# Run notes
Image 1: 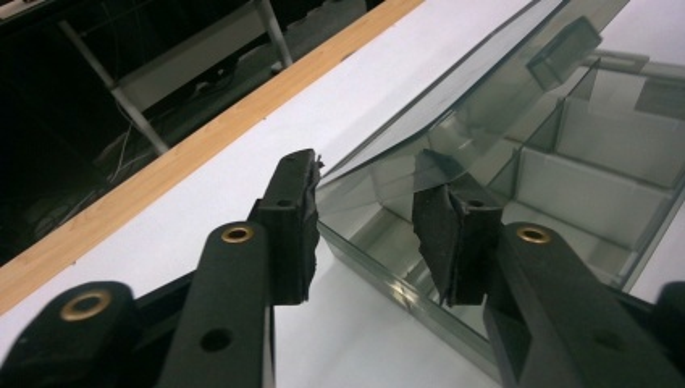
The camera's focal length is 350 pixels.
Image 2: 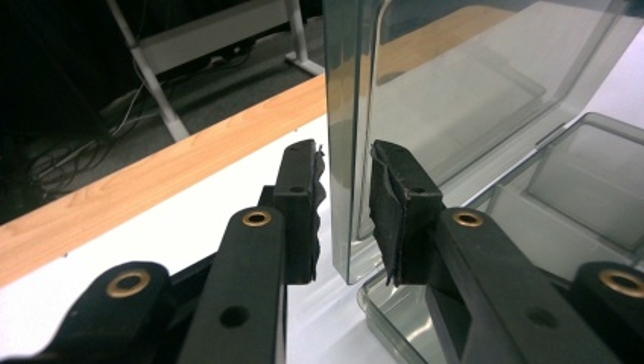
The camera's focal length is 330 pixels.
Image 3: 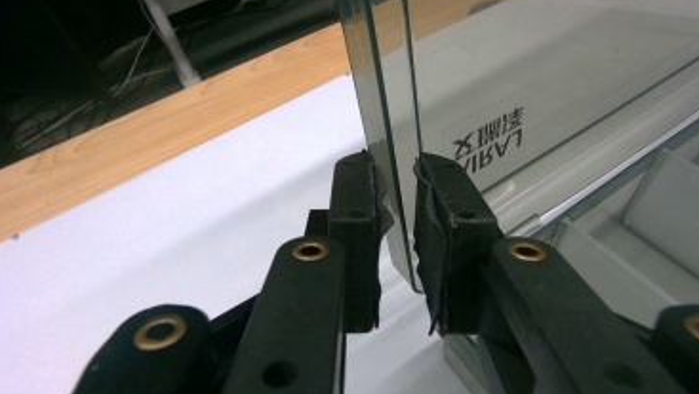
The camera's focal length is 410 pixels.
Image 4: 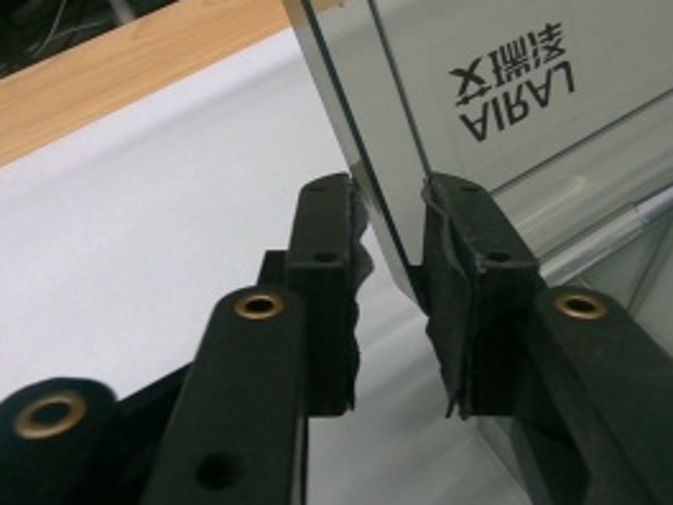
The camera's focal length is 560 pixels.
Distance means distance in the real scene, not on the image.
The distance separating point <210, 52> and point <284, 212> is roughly 13.3 cm.
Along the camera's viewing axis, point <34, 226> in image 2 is 28.4 cm out.
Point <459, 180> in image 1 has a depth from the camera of 9.6 cm.
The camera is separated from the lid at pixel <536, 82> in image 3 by 11.6 cm.
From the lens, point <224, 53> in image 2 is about 200.4 cm away.
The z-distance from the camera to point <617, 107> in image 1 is 22.5 cm.
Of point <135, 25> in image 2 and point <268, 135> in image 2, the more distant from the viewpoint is point <135, 25> in image 2.
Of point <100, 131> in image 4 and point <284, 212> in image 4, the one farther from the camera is point <100, 131> in image 4.
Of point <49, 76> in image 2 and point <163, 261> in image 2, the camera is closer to point <163, 261> in image 2.
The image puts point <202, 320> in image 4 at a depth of 15.5 cm.
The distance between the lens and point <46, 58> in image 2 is 112.8 cm.
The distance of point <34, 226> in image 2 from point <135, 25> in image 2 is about 133.4 cm.
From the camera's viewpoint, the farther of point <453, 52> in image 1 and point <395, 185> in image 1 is point <453, 52> in image 1.
